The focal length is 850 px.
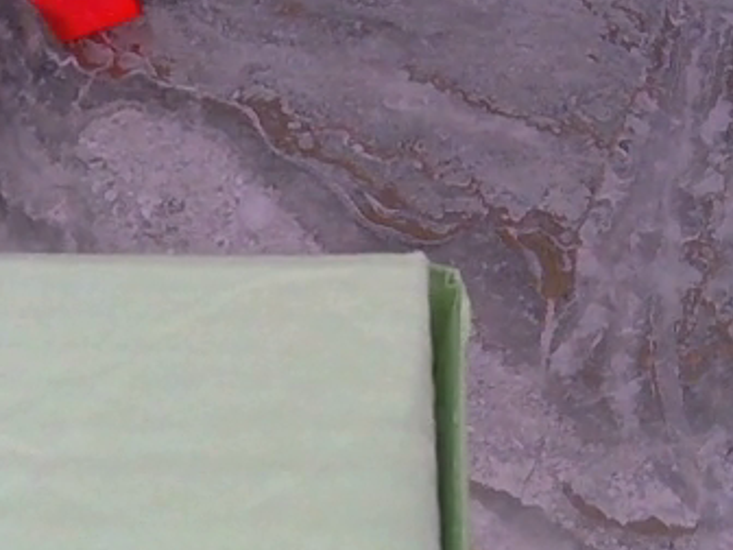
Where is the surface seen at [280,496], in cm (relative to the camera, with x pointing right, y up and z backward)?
(-0.6, -1.6, -6.3)

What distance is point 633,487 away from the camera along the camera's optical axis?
24.9 centimetres

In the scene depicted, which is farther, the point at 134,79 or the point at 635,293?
the point at 134,79

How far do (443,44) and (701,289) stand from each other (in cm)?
11.8

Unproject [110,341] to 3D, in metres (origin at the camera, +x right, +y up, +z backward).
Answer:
(-0.021, -0.006, -0.072)

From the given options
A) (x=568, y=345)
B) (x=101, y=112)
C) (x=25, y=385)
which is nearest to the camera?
(x=25, y=385)

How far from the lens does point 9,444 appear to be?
0.07 meters

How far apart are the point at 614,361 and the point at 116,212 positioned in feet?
0.54

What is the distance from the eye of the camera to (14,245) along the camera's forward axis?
274mm

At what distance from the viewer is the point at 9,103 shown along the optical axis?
0.29 meters

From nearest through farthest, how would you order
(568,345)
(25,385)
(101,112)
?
(25,385) < (568,345) < (101,112)

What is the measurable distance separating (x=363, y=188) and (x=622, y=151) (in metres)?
0.09

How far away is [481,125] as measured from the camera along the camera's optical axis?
0.926 ft

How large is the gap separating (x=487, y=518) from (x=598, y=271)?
8.4 centimetres

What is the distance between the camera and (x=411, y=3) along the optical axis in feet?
0.97

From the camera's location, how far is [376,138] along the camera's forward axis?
0.924 ft

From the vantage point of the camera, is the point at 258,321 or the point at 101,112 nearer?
the point at 258,321

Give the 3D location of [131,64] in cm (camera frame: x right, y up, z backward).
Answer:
(-7.9, 7.1, -29.1)

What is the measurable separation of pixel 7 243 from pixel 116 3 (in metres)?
0.09

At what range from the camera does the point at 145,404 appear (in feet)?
0.22

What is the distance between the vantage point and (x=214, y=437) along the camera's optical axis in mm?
66

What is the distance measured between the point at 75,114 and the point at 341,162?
0.296ft
